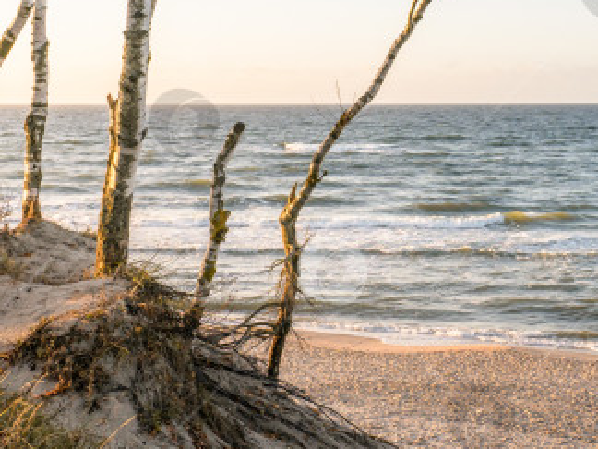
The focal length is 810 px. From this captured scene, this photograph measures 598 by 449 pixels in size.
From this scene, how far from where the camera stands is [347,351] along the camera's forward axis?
13.7 metres

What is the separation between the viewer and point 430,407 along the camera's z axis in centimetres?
1058

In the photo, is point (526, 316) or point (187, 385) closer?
point (187, 385)

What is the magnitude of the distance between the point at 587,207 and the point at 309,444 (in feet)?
87.2

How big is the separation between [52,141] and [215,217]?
67.2 m

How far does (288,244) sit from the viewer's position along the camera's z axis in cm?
774

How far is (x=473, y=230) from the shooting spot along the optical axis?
85.7 feet

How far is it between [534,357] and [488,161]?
124ft

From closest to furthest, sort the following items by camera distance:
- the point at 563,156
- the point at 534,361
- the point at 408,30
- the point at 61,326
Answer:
the point at 61,326
the point at 408,30
the point at 534,361
the point at 563,156

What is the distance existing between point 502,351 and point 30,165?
7.58 metres

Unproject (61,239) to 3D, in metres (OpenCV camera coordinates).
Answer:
(-2.76, 0.15, 10.36)

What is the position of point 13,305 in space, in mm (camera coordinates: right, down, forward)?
(-2078, 586, 6595)

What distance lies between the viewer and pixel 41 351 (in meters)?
5.68

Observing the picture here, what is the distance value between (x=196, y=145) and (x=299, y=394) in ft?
198

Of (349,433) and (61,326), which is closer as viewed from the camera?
(61,326)

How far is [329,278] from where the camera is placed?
19.8 m

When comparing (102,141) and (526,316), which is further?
(102,141)

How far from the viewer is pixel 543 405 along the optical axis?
34.4 ft

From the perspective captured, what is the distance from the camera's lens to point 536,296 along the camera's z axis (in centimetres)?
1731

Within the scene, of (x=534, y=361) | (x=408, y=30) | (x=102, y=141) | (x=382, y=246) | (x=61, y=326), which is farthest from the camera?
(x=102, y=141)

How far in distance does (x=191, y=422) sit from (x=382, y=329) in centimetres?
1001

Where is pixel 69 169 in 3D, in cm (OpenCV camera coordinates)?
(-1239, -317, 4755)

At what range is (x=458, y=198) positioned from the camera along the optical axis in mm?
33685
